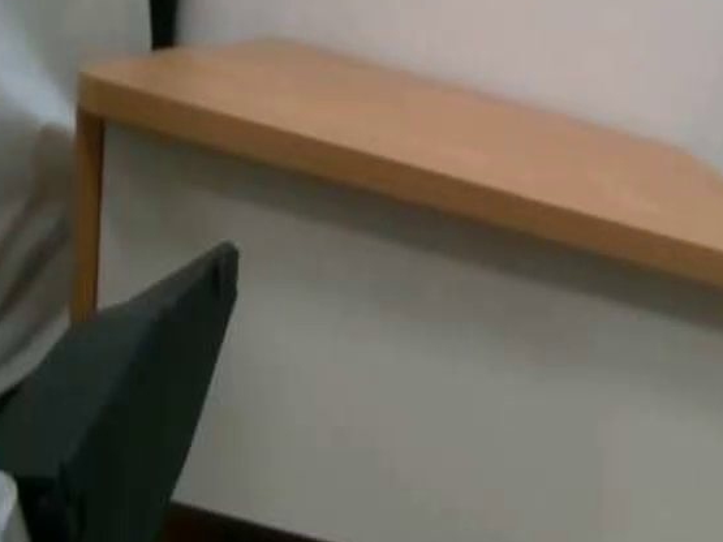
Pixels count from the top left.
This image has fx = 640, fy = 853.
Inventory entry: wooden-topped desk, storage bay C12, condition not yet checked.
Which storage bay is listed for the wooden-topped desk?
The desk is listed in storage bay C12.

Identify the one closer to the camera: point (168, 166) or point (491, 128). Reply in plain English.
Of point (168, 166) and point (491, 128), the one in front from the camera's view is point (168, 166).

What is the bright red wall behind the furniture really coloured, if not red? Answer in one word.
White

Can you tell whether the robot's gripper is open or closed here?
Can't tell from this view

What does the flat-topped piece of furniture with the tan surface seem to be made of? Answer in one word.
Wood

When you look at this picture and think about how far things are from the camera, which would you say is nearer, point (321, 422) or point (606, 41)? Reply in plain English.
Between point (321, 422) and point (606, 41), the lens is nearest to point (321, 422).

